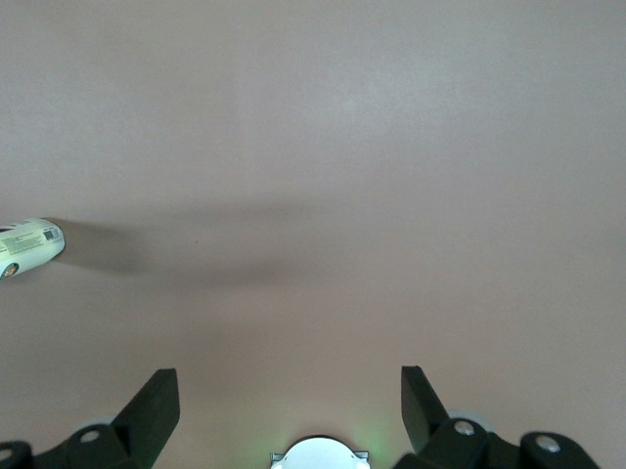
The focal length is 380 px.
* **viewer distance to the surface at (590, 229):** 603 mm
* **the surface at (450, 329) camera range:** 650 mm
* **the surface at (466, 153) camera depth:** 579 mm
